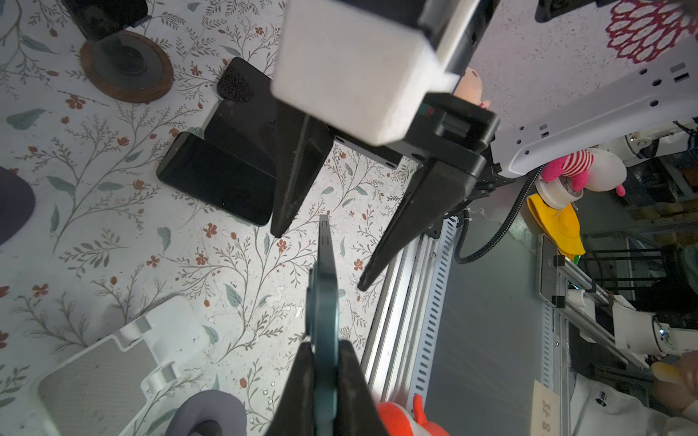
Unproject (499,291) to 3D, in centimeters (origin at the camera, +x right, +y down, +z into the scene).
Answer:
(38.4, 16.0, 54.6)

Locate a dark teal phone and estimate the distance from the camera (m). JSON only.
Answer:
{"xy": [324, 287], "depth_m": 0.077}

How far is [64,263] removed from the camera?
9.90 inches

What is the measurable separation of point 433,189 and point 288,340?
11.57 inches

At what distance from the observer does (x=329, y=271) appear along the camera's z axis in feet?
0.27

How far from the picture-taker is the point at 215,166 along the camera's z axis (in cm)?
32.8

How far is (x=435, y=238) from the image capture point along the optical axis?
0.49m

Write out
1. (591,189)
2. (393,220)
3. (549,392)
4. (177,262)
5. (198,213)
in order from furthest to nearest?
(591,189)
(549,392)
(198,213)
(177,262)
(393,220)

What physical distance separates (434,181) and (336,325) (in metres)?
0.08

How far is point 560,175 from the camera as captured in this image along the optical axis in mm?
654

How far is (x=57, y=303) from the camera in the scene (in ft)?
0.80

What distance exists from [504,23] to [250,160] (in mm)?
585

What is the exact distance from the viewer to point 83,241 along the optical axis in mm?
261

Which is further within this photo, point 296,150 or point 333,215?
point 333,215

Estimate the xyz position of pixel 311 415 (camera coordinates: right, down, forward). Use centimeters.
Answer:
(-0.4, 4.7, 6.1)

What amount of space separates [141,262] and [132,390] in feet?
0.41

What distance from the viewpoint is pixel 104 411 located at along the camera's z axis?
0.574ft

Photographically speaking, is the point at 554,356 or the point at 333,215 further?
the point at 554,356
